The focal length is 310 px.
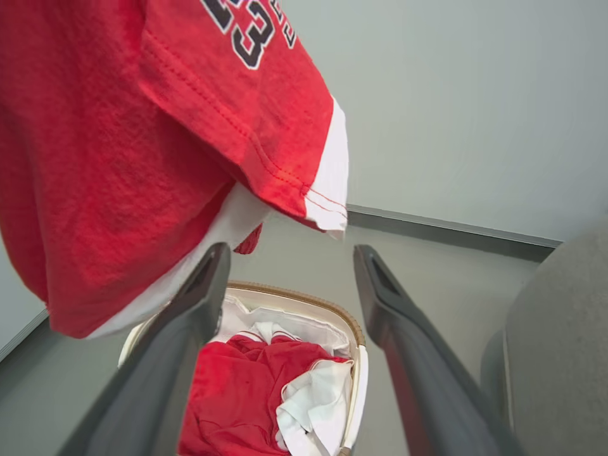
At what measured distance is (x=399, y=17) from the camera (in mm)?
479

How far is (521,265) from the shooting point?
0.679 meters

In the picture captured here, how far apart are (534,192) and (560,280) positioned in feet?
1.016

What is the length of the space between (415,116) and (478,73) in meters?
0.110

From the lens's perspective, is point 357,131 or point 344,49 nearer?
point 344,49

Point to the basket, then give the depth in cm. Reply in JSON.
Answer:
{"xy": [313, 299], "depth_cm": 44.6}

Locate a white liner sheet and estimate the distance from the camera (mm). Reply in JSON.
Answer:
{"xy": [318, 395], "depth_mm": 348}

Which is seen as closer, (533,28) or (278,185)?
(278,185)

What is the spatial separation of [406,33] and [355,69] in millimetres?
94

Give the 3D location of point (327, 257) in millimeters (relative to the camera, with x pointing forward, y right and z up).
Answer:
(713, 53, -68)

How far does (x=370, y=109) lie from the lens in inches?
22.88

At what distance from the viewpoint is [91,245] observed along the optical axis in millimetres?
127

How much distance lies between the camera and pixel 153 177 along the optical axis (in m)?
0.126

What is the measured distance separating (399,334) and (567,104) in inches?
23.41

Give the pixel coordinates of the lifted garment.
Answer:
(128, 139)

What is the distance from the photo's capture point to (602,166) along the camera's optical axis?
1.714 ft

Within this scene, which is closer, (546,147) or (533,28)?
(533,28)

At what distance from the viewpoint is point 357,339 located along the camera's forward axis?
397mm

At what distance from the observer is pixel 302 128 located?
16.0 centimetres

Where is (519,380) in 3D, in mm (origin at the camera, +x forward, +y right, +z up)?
(363, 244, -173)
